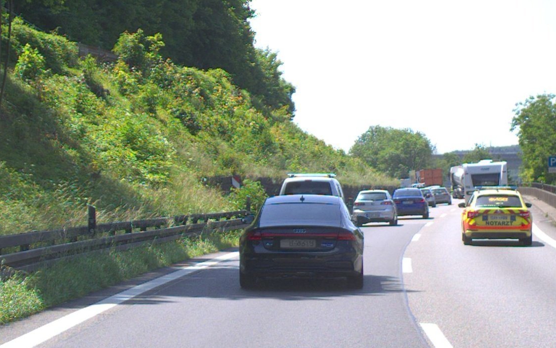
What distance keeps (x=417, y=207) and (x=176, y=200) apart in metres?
35.1

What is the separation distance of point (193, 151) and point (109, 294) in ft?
108

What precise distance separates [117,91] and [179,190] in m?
10.7

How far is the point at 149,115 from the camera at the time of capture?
59167mm

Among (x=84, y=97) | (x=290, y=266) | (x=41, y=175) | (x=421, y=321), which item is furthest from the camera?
(x=84, y=97)

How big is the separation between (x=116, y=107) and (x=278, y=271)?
32694 millimetres

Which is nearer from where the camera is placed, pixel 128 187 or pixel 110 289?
pixel 110 289

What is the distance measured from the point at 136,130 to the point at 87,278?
93.9ft

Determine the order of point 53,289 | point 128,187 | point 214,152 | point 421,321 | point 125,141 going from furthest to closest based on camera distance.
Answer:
1. point 214,152
2. point 125,141
3. point 128,187
4. point 53,289
5. point 421,321

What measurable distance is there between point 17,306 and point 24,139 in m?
27.8

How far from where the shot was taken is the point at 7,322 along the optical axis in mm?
18346

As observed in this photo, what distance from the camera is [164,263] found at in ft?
104

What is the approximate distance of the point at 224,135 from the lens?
216 ft

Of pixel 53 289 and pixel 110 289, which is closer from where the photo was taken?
pixel 53 289

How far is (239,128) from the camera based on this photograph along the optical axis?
70993 millimetres

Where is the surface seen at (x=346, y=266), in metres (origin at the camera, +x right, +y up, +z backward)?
(0.98, -1.31, -24.33)

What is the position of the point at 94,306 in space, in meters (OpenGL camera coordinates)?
(-2.36, -1.69, -21.78)

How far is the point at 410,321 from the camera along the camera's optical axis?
19.8m

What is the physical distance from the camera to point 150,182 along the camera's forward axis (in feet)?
160

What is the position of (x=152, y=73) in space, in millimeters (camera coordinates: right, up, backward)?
(-4986, 3964, -67884)

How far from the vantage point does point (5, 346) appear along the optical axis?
16216mm

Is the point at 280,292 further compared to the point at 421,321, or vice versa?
the point at 280,292

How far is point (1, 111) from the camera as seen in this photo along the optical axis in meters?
44.7
